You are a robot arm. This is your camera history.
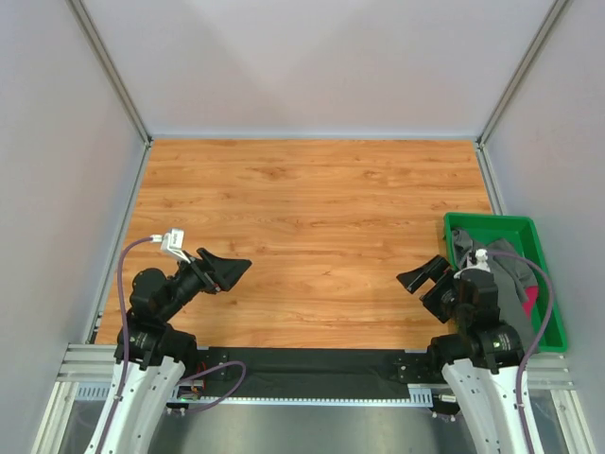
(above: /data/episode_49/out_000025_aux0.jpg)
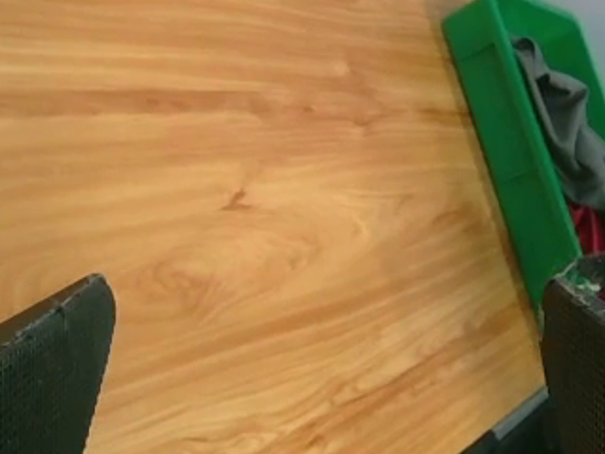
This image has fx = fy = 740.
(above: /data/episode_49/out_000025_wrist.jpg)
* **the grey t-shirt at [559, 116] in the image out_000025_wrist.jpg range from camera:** 0.653 m
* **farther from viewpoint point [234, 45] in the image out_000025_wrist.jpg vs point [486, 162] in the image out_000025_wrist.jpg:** Point [486, 162] in the image out_000025_wrist.jpg
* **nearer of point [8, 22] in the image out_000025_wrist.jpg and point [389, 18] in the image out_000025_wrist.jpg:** Point [8, 22] in the image out_000025_wrist.jpg
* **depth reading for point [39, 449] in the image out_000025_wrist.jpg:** 0.113 m
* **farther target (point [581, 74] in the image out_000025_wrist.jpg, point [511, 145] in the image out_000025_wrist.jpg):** Point [581, 74] in the image out_000025_wrist.jpg
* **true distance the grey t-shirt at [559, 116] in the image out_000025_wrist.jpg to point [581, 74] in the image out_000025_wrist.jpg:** 0.224 m
